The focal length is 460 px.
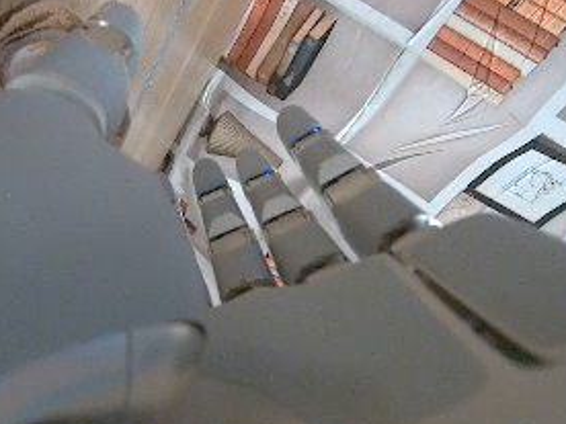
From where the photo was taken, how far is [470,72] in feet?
1.939

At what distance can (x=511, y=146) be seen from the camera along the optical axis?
624 millimetres

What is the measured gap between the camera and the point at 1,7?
0.499 ft

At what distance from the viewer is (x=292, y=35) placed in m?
0.618

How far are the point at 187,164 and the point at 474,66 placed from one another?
424 mm

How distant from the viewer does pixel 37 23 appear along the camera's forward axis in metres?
0.168

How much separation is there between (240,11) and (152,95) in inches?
7.77

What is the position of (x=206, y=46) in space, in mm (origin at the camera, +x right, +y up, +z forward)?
(-91, 179, 516)

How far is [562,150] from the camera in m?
0.613

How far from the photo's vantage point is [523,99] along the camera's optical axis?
23.38 inches

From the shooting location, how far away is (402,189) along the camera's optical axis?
703mm

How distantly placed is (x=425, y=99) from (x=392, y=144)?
71mm

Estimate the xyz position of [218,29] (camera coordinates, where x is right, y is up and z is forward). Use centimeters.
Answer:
(-7.8, 19.9, 52.4)

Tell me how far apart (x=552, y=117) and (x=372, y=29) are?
0.220m

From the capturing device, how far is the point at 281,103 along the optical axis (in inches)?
25.77

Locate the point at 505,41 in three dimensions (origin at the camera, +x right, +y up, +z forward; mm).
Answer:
(240, 178, 571)

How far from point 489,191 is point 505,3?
0.731 feet
